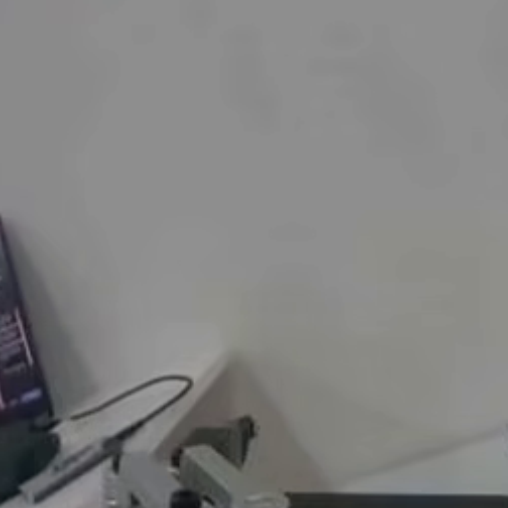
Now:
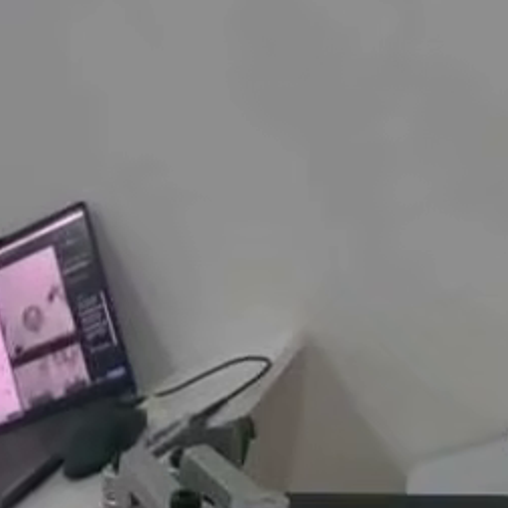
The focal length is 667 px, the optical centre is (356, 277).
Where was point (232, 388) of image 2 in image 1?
[150, 409]
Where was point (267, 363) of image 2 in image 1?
[187, 382]
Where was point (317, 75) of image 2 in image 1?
[243, 87]
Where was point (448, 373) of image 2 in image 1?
[378, 390]
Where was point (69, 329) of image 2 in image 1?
out of view
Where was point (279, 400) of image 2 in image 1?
[205, 419]
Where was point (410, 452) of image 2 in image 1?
[338, 470]
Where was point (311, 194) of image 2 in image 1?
[237, 208]
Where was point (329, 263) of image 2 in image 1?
[256, 278]
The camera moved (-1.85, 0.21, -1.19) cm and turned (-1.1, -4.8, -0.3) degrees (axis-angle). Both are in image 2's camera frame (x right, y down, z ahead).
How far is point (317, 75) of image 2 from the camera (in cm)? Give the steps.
Match in image 1: (243, 87)
Lens distortion: small
Without the rotation = (243, 87) rotated by (1.1, 4.8, 0.3) degrees = (300, 75)
Shift in x = 300 - 317 = -17 px
Pixels from centre = 300 - 356 = -56 px
Depth = (focal length * move right - pixels from centre * move ahead) / shift = (667 * (-1.85) - (-56) * (-1.19)) / (-17) = (-1233.95 - 66.64) / (-17) = -1300.59 / (-17) = 76.5 cm
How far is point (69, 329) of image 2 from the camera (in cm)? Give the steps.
Match in image 1: out of view, so can't triangulate
Depth by eye ~ 86.0 cm
